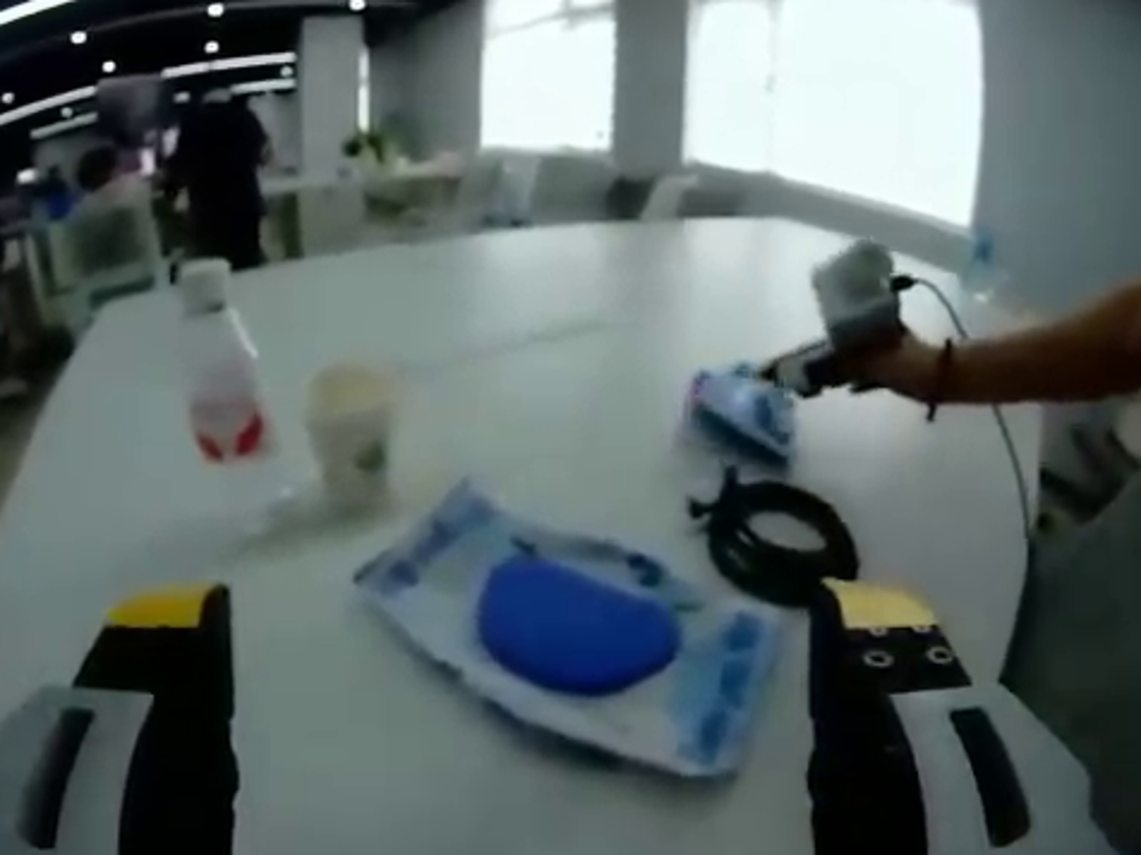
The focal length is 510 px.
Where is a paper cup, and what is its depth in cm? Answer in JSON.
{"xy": [348, 417], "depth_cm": 29.2}
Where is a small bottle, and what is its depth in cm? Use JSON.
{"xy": [226, 413], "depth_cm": 25.6}
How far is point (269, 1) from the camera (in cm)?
355.2
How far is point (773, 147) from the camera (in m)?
2.257
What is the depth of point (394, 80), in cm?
541.2
